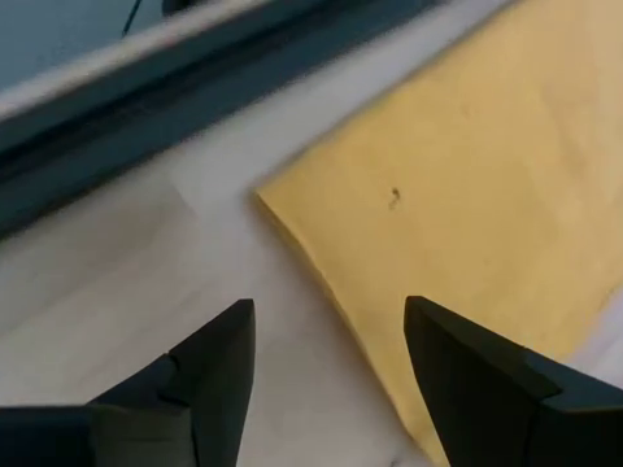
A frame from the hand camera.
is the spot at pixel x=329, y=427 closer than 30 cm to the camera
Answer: yes
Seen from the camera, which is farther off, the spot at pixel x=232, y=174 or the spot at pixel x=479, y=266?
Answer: the spot at pixel x=479, y=266
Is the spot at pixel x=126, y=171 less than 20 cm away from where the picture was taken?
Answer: yes
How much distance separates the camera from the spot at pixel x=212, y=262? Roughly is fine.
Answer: 11 cm
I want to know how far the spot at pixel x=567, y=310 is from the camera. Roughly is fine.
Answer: 17 cm
